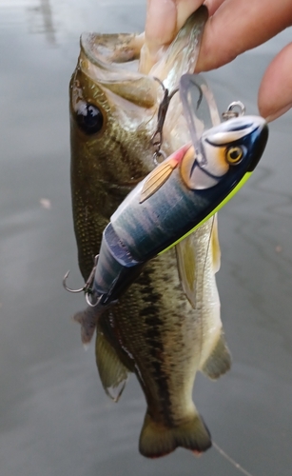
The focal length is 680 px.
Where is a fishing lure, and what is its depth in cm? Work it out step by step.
Position in the image: (178, 192)
Edge pixels: (88, 303), (239, 116)
Span in pixels = sqrt((239 - 88)^2 + (303 - 116)^2) = 240 px
Physical span: about 8.3 cm
Depth = focal length * physical span / span in pixels = 680 * 8.3 / 240 = 23.5 cm
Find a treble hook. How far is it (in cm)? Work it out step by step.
Position in the image: (161, 120)
Edge pixels: (155, 164), (163, 83)
Span in pixels = sqrt((163 - 155)^2 + (164 - 83)^2) = 81 px
Physical span: about 3.3 cm
Depth = focal length * physical span / span in pixels = 680 * 3.3 / 81 = 27.7 cm
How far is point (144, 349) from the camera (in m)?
0.362
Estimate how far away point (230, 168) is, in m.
0.227
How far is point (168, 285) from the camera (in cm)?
32.6
